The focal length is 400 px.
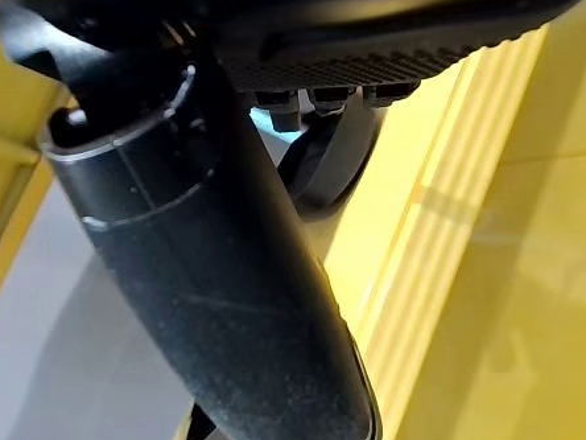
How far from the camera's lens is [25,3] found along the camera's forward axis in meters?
0.050

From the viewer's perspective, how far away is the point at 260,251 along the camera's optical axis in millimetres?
63

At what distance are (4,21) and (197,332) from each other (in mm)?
54

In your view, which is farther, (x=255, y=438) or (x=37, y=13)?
(x=255, y=438)

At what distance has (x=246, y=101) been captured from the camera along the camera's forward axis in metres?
0.095

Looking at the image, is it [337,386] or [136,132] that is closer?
[136,132]

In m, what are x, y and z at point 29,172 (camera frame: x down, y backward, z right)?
(-0.068, -0.554, -0.376)

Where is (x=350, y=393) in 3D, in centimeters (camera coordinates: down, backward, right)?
(3.4, -8.2, 1.1)

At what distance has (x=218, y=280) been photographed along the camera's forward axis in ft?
0.205

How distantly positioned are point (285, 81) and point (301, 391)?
2.30 inches

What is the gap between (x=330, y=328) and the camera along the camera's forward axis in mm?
75

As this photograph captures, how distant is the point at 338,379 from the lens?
0.078 meters

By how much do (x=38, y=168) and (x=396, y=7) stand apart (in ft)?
2.070

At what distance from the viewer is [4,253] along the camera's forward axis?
0.563 m

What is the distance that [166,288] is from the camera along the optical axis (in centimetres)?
6.2

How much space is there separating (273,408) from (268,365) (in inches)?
0.41

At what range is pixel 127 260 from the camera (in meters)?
0.061

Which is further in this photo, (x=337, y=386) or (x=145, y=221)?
(x=337, y=386)

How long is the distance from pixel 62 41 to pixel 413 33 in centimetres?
4.9

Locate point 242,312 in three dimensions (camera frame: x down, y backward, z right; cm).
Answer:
(1.5, -6.6, -0.8)
